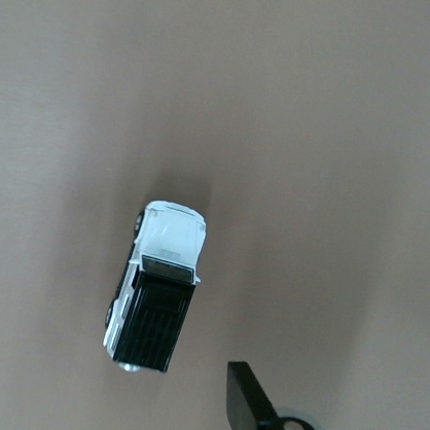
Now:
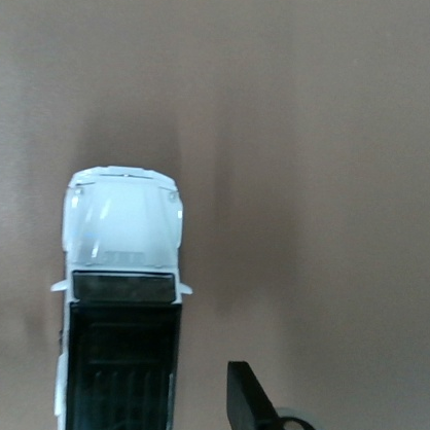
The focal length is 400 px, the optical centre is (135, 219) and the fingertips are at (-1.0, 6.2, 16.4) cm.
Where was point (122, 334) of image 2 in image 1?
[163, 293]
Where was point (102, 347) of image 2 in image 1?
[151, 297]
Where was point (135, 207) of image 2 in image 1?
[181, 229]
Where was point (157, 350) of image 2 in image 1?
[178, 306]
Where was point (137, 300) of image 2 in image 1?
[173, 278]
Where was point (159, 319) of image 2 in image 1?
[183, 290]
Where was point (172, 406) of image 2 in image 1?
[177, 337]
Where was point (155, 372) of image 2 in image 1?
[174, 317]
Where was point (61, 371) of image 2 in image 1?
[119, 307]
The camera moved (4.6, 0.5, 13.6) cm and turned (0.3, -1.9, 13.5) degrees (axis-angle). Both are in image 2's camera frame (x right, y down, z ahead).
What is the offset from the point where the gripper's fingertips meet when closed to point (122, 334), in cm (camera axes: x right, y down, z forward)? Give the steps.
Match in image 1: (163, 293)
Lens distortion: small
With the camera's turn undone = (163, 293) rotated by (-0.3, 1.9, -13.5) degrees = (193, 285)
Disparity in x = 193 - 122 = 71 px
Pixels from centre = 193 - 135 = 58 px
Depth = (focal length * move right - pixels from centre * move ahead) / disparity = (400 * 4.6 - 58 * 13.6) / 71 = (1840 - 788.8) / 71 = 1051.2 / 71 = 14.8 cm
Right of the camera = (x - centre x) * depth / focal length = (122 - 135) * 14.8 / 400 = -0.5 cm
Down from the camera = (y - centre y) * depth / focal length = (334 - 219) * 14.8 / 400 = 4.3 cm
Offset = (right, down, depth) - fingertips = (-0.5, 4.3, 14.8) - (-1.0, 6.2, 16.4) = (0.5, -1.9, -1.6) cm
Between the fingers? no
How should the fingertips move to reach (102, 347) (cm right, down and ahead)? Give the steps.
Match in image 1: (151, 297)
Lens distortion: small
With the camera's turn undone = (151, 297) rotated by (-0.3, 1.9, -13.5) degrees = (182, 292)
Disparity in x = 182 - 102 = 80 px
Pixels from centre = 182 - 135 = 47 px
Depth = (focal length * move right - pixels from centre * move ahead) / disparity = (400 * 4.6 - 47 * 13.6) / 80 = (1840 - 639.2) / 80 = 1200.8 / 80 = 15.0 cm
Right of the camera = (x - centre x) * depth / focal length = (102 - 135) * 15.0 / 400 = -1.2 cm
Down from the camera = (y - centre y) * depth / focal length = (347 - 219) * 15.0 / 400 = 4.8 cm
Offset = (right, down, depth) - fingertips = (-1.2, 4.8, 15.0) - (-1.0, 6.2, 16.4) = (-0.2, -1.4, -1.4) cm
Between the fingers? maybe
